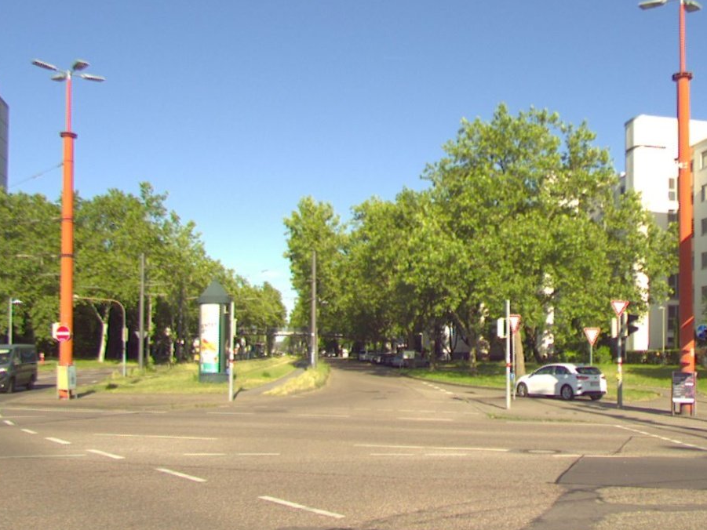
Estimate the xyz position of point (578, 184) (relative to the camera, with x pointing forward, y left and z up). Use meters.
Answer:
(44.10, -12.93, 4.52)

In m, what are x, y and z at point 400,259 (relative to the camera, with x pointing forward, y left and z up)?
(48.97, -3.01, 0.29)

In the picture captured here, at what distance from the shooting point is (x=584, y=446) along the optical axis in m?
14.8

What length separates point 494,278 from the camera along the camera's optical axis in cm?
4887

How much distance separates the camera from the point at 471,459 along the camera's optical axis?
42.1 feet

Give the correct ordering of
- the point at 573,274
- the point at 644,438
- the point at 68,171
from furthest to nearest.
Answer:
the point at 573,274 → the point at 68,171 → the point at 644,438

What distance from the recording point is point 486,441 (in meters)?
16.7

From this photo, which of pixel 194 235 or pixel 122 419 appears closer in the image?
pixel 122 419

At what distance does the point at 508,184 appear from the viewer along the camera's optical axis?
47241 mm

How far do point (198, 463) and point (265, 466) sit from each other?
1.15 m

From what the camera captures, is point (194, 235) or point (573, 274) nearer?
point (573, 274)

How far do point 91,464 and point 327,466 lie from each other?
3.68 m

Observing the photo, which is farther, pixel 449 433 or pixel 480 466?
pixel 449 433

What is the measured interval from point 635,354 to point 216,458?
58.0m

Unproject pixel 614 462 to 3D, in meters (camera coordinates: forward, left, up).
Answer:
(11.88, -4.14, -3.05)

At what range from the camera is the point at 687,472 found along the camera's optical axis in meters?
10.3

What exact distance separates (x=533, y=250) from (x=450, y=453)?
1145 inches

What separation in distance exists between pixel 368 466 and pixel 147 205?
51.9 meters

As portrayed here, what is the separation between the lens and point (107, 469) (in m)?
12.0

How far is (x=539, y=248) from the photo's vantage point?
43309 mm

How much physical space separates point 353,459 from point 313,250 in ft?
154

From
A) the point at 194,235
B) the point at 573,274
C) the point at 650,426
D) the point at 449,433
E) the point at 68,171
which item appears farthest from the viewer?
the point at 194,235

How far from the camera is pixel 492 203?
148 ft
